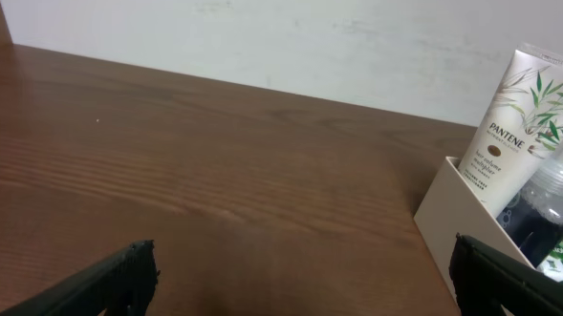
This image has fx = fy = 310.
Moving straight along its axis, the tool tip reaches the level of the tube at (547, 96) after 16 centimetres.
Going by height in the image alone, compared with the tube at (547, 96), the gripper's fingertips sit lower.
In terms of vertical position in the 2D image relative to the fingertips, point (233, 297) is further down.
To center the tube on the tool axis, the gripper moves 19 centimetres right and 0 centimetres up.
